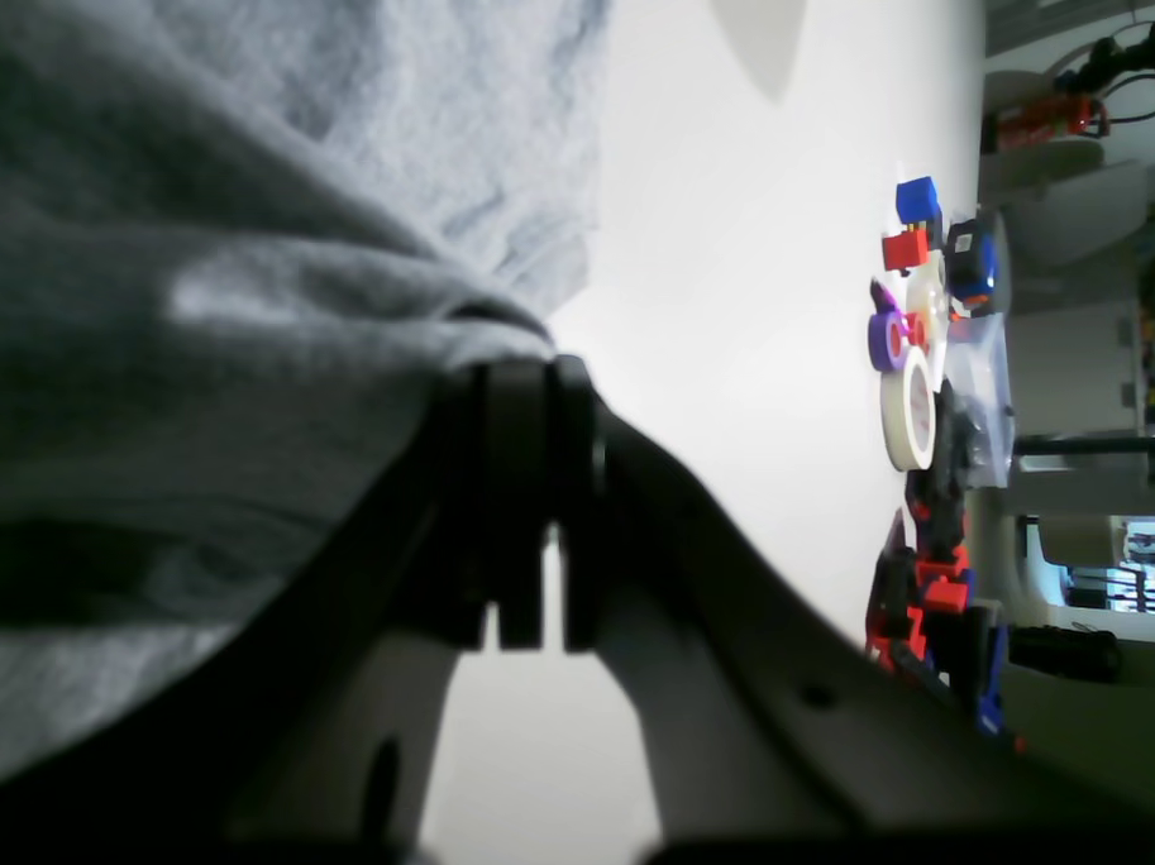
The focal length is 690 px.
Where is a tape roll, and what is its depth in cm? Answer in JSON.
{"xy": [903, 387], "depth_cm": 64.3}
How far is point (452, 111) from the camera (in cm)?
23.1
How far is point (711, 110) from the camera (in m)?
0.391
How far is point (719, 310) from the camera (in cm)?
39.3
